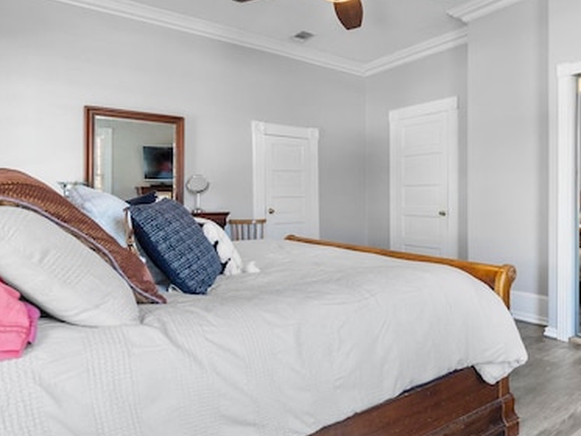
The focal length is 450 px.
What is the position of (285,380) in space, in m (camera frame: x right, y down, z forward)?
(0.00, 0.45, 1.28)

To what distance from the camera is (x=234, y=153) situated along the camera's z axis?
4.82 meters

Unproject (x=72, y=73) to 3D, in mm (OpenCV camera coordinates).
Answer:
(-1754, -1201, 4044)

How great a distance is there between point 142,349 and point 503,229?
3.35m

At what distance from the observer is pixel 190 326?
1.23 m

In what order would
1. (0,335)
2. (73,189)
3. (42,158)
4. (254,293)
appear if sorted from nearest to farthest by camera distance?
(0,335)
(254,293)
(73,189)
(42,158)

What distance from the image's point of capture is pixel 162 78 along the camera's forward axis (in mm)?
4403

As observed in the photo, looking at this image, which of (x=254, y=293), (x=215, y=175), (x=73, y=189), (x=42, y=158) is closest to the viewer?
(x=254, y=293)

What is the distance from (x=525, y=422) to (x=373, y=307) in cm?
114

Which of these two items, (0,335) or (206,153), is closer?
(0,335)

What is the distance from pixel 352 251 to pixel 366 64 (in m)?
3.73

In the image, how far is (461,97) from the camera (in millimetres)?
4440

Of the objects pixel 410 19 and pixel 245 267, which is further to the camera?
pixel 410 19

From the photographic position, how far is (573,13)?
286cm

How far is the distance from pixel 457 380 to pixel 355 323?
23.5 inches

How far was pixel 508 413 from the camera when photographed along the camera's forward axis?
1.83 m

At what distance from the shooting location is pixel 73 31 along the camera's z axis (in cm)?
405

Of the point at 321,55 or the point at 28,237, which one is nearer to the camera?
the point at 28,237

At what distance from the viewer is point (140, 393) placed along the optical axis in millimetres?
1103

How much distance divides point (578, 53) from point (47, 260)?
10.9 feet

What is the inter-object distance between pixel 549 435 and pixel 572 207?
1.78 meters

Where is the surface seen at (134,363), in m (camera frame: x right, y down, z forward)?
(-0.34, 0.33, 1.11)

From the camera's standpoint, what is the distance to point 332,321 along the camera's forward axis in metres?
1.39
